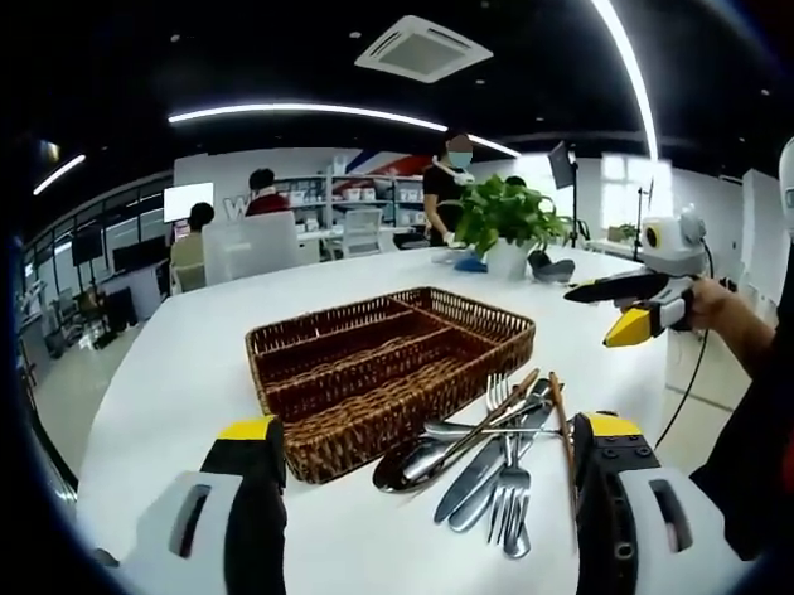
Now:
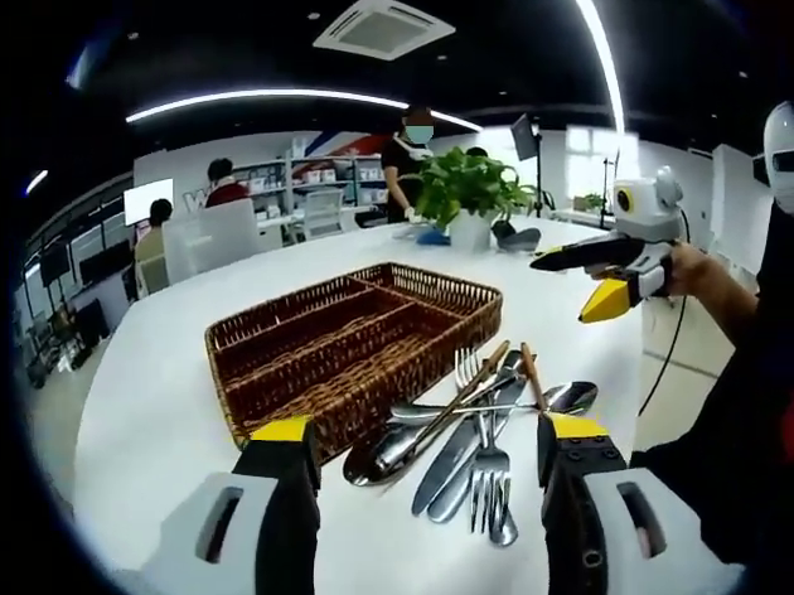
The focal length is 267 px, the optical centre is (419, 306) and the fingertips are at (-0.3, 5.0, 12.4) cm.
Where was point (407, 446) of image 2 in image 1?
[435, 460]
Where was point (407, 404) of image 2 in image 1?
[439, 421]
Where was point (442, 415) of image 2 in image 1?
[471, 433]
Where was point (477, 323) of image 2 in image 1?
[510, 350]
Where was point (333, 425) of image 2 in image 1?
[369, 433]
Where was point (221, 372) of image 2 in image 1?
[260, 375]
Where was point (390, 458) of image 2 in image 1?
[417, 470]
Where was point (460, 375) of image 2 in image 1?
[491, 398]
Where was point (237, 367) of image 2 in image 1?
[275, 372]
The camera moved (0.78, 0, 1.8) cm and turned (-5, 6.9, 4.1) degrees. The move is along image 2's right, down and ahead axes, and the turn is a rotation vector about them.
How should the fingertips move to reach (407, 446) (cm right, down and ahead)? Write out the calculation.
Same point in image 1: (435, 460)
Lens distortion: too large to triangulate
Depth by eye ≈ 18.8 cm
Right of the camera ≈ -0.9 cm
Down from the camera ≈ 10.9 cm
From the fingertips = (right, down, depth) − fingertips = (-0.9, 10.9, 18.8) − (-0.3, 5.0, 12.4) = (-0.6, 5.9, 6.4) cm
Between the fingers? no
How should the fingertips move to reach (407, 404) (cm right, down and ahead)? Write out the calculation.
Same point in image 1: (439, 421)
Lens distortion: too large to triangulate
Depth by eye ≈ 22.6 cm
Right of the camera ≈ -1.1 cm
Down from the camera ≈ 8.6 cm
From the fingertips = (right, down, depth) − fingertips = (-1.1, 8.6, 22.6) − (-0.3, 5.0, 12.4) = (-0.8, 3.6, 10.2) cm
Between the fingers? no
